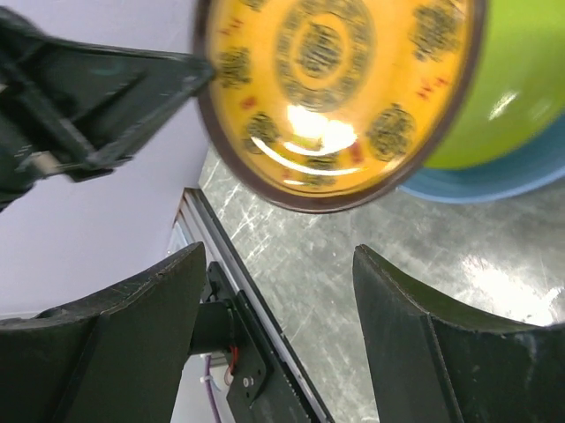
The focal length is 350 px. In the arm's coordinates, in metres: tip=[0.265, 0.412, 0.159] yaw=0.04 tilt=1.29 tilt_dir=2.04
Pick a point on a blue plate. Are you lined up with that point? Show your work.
Blue plate: pixel (536, 165)
Where the gripper would land if it went straight down: (460, 261)
Offset right in the picture ≈ 0.057 m
Offset up in the picture ≈ 0.050 m
Picture right, in the arm's axes = (cos(yaw), sin(yaw)) = (cos(0.04), sin(0.04)) = (0.999, 0.040)
Picture up, in the arm's axes = (-sin(yaw), cos(yaw)) = (-0.040, 0.999)
Move = offset right * picture right + offset up * picture up = 0.057 * (0.999, 0.040) + 0.050 * (-0.040, 0.999) = (0.055, 0.052) m
Goal = tip + move = (0.265, 0.412) + (0.055, 0.052) = (0.320, 0.464) m
Distance to move = sqrt(0.055^2 + 0.052^2) = 0.076 m
Lined up (within 0.02 m)? 0.076 >= 0.02, so no
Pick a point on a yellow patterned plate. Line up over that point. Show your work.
Yellow patterned plate: pixel (334, 94)
Where the gripper would land if it went straight down: (460, 261)
Offset right in the picture ≈ 0.014 m (measured in the arm's xy plane; from this camera angle, the point appears left of the landing spot)
Offset up in the picture ≈ 0.075 m
Picture right, in the arm's axes = (cos(yaw), sin(yaw)) = (cos(0.04), sin(0.04)) = (0.999, 0.040)
Picture up, in the arm's axes = (-sin(yaw), cos(yaw)) = (-0.040, 0.999)
Move = offset right * picture right + offset up * picture up = 0.014 * (0.999, 0.040) + 0.075 * (-0.040, 0.999) = (0.011, 0.075) m
Goal = tip + move = (0.265, 0.412) + (0.011, 0.075) = (0.276, 0.487) m
Distance to move = sqrt(0.011^2 + 0.075^2) = 0.076 m
Lined up before the move (within 0.02 m)? 0.076 >= 0.02, so no
